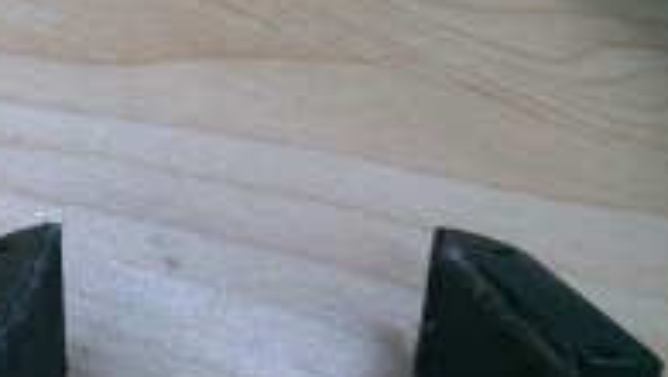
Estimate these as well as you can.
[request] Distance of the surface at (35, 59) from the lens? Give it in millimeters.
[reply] The surface at (35, 59) sits about 132 millimeters away.
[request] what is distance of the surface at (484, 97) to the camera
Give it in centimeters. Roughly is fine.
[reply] 14 centimeters.
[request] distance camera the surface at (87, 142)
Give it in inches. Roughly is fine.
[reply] 5 inches from the camera.
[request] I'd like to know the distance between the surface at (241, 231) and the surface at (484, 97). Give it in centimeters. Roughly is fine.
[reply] 5 centimeters
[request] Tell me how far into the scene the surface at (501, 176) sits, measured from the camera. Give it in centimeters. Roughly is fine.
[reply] Its depth is about 13 centimeters.
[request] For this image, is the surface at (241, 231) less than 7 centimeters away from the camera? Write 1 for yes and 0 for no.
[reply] 0
